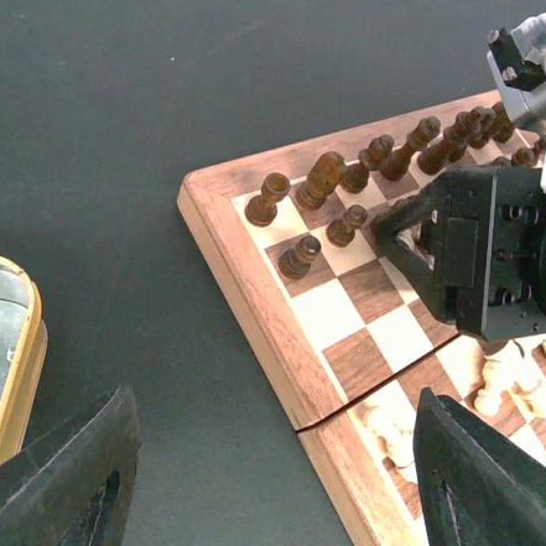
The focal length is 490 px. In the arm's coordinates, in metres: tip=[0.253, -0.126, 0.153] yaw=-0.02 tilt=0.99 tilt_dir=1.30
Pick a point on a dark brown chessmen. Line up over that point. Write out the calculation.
Dark brown chessmen: at (261, 208)
Where the gripper would land: (167, 471)
Gap right in the image ≈ 0.029 m
Gap up in the image ≈ 0.122 m
Image right, in the arm's axes = (cos(yaw), sin(yaw)) = (cos(-0.02), sin(-0.02)) = (1.000, -0.020)
Image up, in the arm's axes = (-sin(yaw), cos(yaw)) = (0.020, 1.000)
Move = gap right × image right + gap up × image up = 0.029 × (1.000, -0.020) + 0.122 × (0.020, 1.000) = (0.031, 0.121) m
Target = tip + move = (0.253, -0.126) + (0.031, 0.121) = (0.284, -0.005) m
Length of the move = √(0.031² + 0.121²) = 0.125 m
Lined up to begin with (within 0.02 m)? 0.125 ≥ 0.02, so no
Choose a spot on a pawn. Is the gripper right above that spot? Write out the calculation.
Pawn: at (341, 230)
Where the gripper would land: (167, 471)
Gap right in the image ≈ 0.075 m
Gap up in the image ≈ 0.120 m
Image right, in the arm's axes = (cos(yaw), sin(yaw)) = (cos(-0.02), sin(-0.02)) = (1.000, -0.020)
Image up, in the arm's axes = (-sin(yaw), cos(yaw)) = (0.020, 1.000)
Move = gap right × image right + gap up × image up = 0.075 × (1.000, -0.020) + 0.120 × (0.020, 1.000) = (0.077, 0.118) m
Target = tip + move = (0.253, -0.126) + (0.077, 0.118) = (0.330, -0.008) m
Length of the move = √(0.077² + 0.118²) = 0.141 m
Lined up (within 0.02 m)? 0.141 ≥ 0.02, so no
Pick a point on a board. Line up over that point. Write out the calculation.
Board: at (329, 334)
Where the gripper would land: (167, 471)
Gap right in the image ≈ 0.071 m
Gap up in the image ≈ 0.064 m
Image right, in the arm's axes = (cos(yaw), sin(yaw)) = (cos(-0.02), sin(-0.02)) = (1.000, -0.020)
Image up, in the arm's axes = (-sin(yaw), cos(yaw)) = (0.020, 1.000)
Move = gap right × image right + gap up × image up = 0.071 × (1.000, -0.020) + 0.064 × (0.020, 1.000) = (0.072, 0.063) m
Target = tip + move = (0.253, -0.126) + (0.072, 0.063) = (0.325, -0.063) m
Length of the move = √(0.072² + 0.063²) = 0.096 m
Lined up to begin with (within 0.02 m)? 0.096 ≥ 0.02, so no
